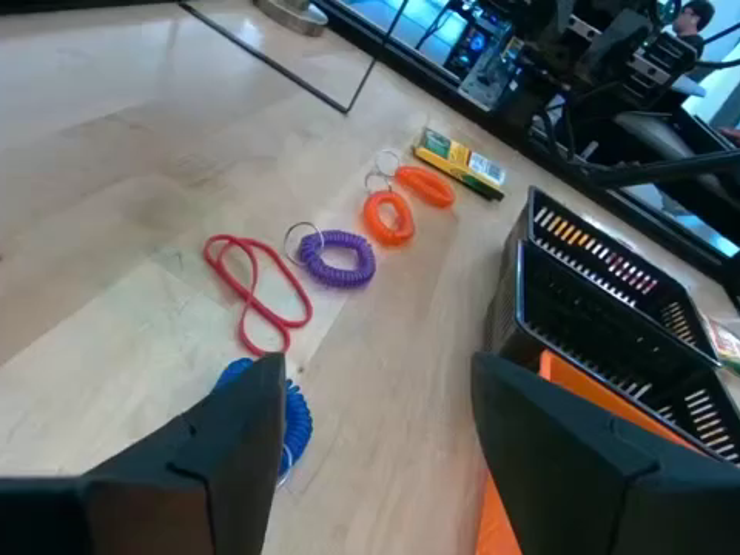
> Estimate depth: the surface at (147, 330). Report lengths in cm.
20.9 centimetres
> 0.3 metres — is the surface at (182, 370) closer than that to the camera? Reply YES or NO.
YES
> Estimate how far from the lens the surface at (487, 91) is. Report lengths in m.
0.698 metres
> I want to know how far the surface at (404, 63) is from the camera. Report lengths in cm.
65.2 centimetres
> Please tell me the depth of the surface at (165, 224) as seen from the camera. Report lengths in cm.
25.9 centimetres
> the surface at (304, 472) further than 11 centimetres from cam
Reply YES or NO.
YES
